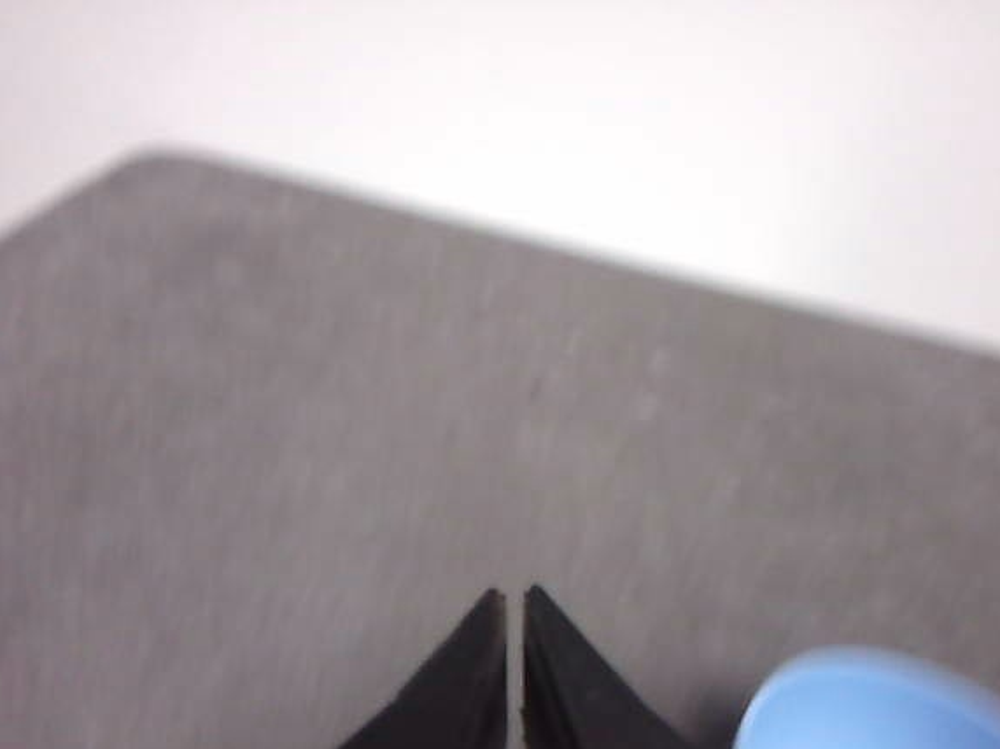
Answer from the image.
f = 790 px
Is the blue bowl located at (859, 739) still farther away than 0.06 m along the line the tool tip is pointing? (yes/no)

Yes.

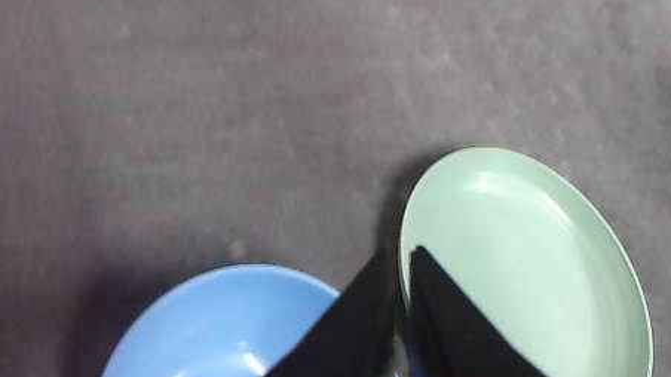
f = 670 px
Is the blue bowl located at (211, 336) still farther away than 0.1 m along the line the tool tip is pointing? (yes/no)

Yes.

